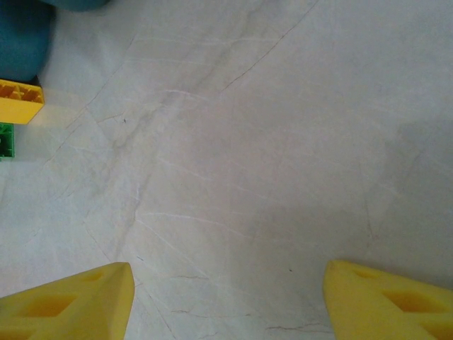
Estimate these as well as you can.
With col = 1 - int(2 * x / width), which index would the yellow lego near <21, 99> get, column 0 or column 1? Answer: column 1
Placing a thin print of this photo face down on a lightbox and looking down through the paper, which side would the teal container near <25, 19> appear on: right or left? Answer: right
